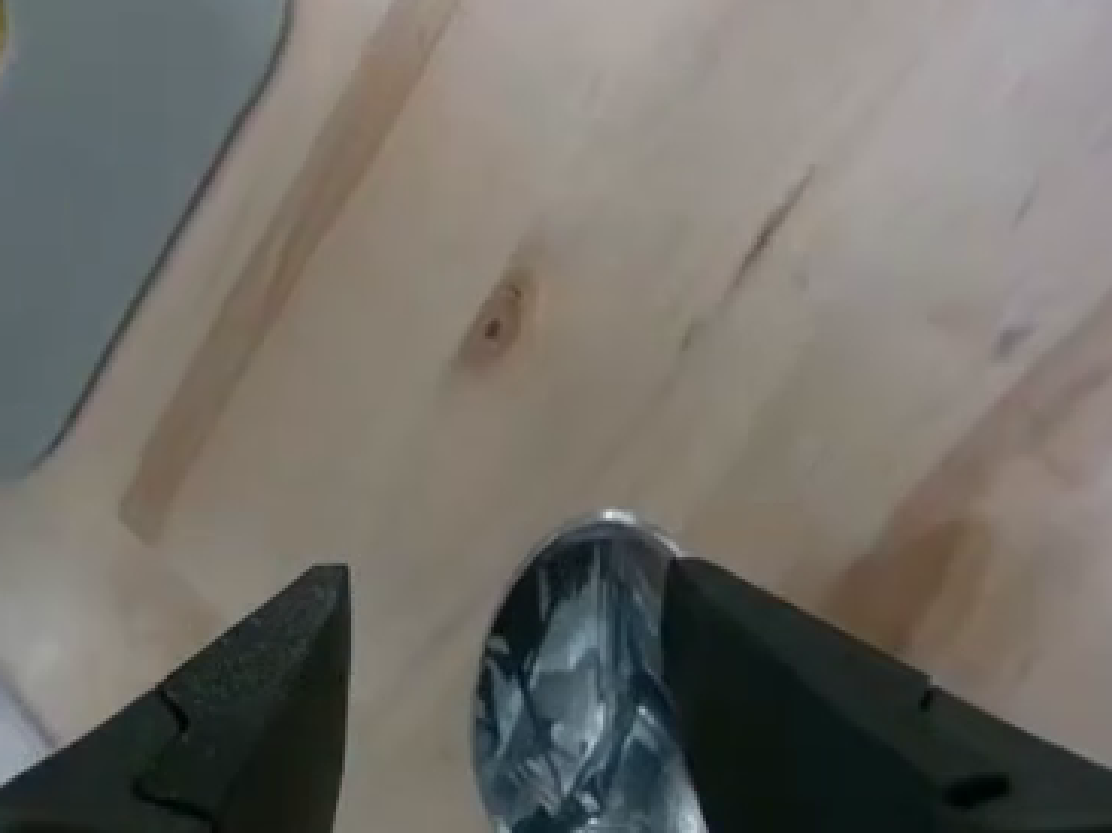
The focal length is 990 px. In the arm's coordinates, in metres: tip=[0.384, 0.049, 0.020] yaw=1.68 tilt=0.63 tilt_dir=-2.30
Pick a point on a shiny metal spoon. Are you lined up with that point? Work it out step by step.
Shiny metal spoon: pixel (580, 764)
Going straight down, the gripper lands at: (586, 588)
Gap right in the picture ≈ -0.001 m
Gap up in the picture ≈ -0.024 m
Picture right, in the arm's axes = (cos(yaw), sin(yaw)) = (cos(1.68), sin(1.68)) = (-0.109, 0.994)
Picture up, in the arm's axes = (-sin(yaw), cos(yaw)) = (-0.994, -0.109)
Move = gap right * picture right + gap up * picture up = -0.001 * (-0.109, 0.994) + (-0.024) * (-0.994, -0.109) = (0.024, 0.002) m
New position = tip + move = (0.384, 0.049) + (0.024, 0.002) = (0.408, 0.051) m
Length of the move = sqrt(0.024^2 + 0.002^2) = 0.024 m
Lined up (within 0.02 m)? 0.024 >= 0.02, so no
